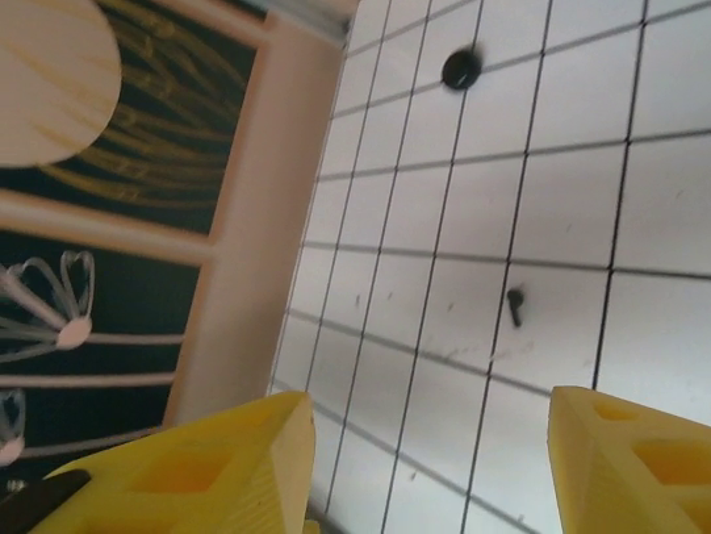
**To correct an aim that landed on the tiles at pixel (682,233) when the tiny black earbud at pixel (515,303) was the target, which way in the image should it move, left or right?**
left

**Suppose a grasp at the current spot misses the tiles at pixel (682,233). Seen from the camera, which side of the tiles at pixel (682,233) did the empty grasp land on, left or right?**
left

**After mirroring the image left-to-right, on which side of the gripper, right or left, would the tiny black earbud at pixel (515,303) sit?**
left

